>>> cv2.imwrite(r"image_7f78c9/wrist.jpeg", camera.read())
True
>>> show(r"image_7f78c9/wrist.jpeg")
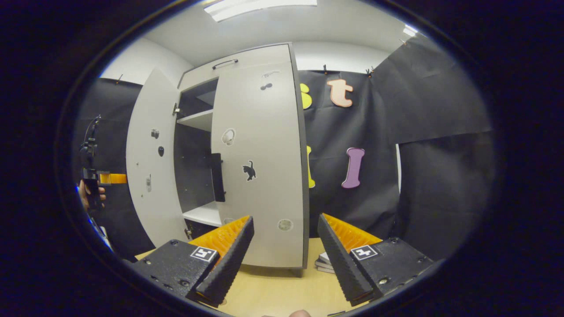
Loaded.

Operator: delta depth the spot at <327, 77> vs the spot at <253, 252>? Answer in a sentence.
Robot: Relative to the spot at <253, 252>, the spot at <327, 77> is further back by 524 mm.
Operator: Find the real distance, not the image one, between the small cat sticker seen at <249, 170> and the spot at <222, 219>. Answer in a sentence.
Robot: The segment joining the small cat sticker seen at <249, 170> and the spot at <222, 219> has a length of 216 mm.
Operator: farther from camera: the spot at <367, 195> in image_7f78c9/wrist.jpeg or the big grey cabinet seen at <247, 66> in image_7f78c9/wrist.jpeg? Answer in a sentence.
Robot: In terms of distance to the camera, between the spot at <367, 195> in image_7f78c9/wrist.jpeg and the big grey cabinet seen at <247, 66> in image_7f78c9/wrist.jpeg the larger belongs to the spot at <367, 195> in image_7f78c9/wrist.jpeg.
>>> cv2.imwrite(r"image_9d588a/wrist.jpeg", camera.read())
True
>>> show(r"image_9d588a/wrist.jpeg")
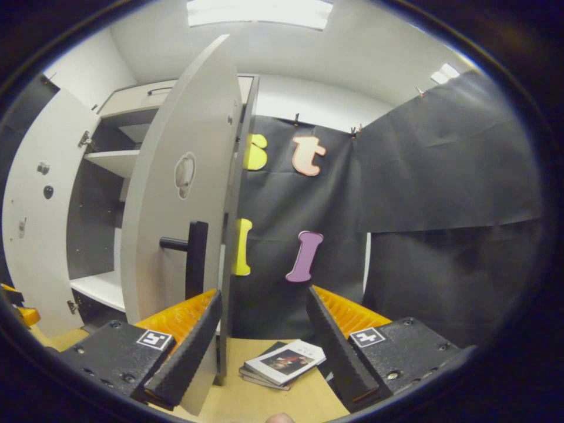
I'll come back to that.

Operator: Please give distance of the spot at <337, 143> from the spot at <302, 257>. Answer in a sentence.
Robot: The Euclidean distance from the spot at <337, 143> to the spot at <302, 257> measures 844 mm.
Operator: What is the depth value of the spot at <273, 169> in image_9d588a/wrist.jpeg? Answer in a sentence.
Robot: Along the camera's viewing axis, the spot at <273, 169> in image_9d588a/wrist.jpeg is 993 mm out.
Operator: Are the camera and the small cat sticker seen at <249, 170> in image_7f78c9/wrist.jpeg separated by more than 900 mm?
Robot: no
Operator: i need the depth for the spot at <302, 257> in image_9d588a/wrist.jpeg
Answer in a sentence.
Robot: From the lens, the spot at <302, 257> in image_9d588a/wrist.jpeg is about 979 mm away.
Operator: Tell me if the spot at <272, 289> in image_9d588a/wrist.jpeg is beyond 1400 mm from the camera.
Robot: no
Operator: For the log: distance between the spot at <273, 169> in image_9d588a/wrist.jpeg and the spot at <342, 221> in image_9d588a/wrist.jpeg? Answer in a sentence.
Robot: The distance separating the spot at <273, 169> in image_9d588a/wrist.jpeg and the spot at <342, 221> in image_9d588a/wrist.jpeg is roughly 509 mm.
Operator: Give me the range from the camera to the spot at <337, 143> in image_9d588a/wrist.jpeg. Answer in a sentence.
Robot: Relative to the camera, the spot at <337, 143> in image_9d588a/wrist.jpeg sits at a depth of 1126 mm.
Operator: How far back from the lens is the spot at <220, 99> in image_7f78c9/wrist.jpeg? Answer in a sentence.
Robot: The photo places the spot at <220, 99> in image_7f78c9/wrist.jpeg at a depth of 397 mm.
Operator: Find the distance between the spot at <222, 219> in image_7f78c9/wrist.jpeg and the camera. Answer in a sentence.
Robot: The camera sees the spot at <222, 219> in image_7f78c9/wrist.jpeg at a depth of 396 mm.
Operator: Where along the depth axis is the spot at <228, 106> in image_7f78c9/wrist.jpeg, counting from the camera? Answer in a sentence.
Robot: In camera coordinates, the spot at <228, 106> in image_7f78c9/wrist.jpeg has a depth of 393 mm.
